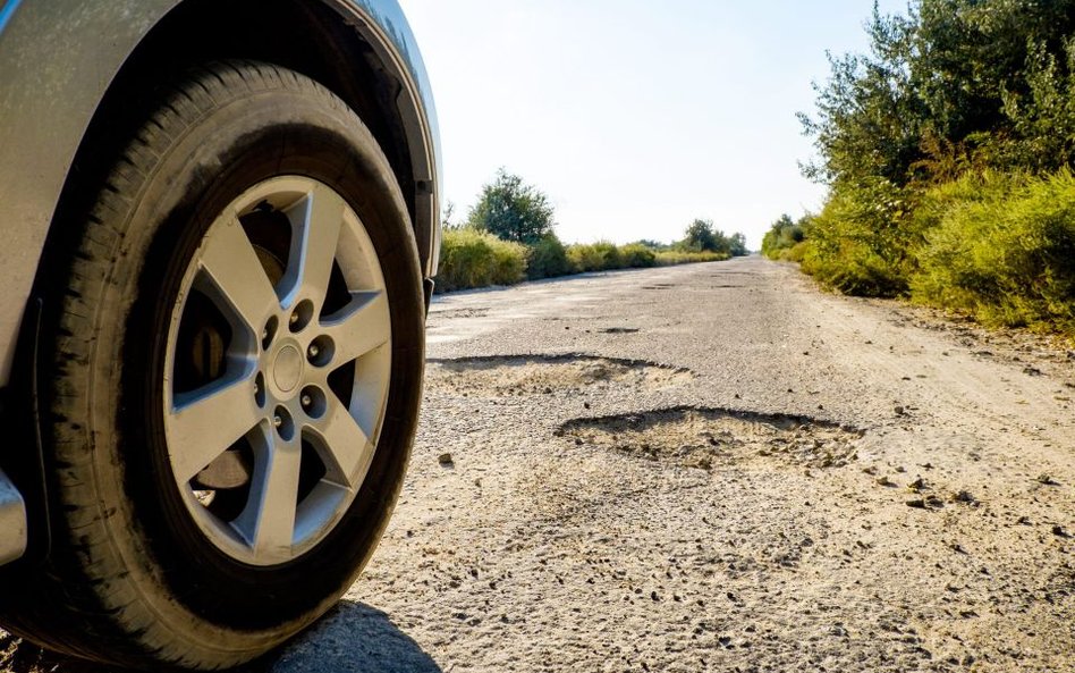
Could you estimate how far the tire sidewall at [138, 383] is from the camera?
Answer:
98.5 centimetres.
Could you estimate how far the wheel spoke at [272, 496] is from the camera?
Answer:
117.4 centimetres.
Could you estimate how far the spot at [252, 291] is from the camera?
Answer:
115.7 centimetres.
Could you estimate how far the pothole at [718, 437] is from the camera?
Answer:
245.9 centimetres.
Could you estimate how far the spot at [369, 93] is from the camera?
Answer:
151.9 centimetres.
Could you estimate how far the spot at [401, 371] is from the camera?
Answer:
144.5 centimetres.
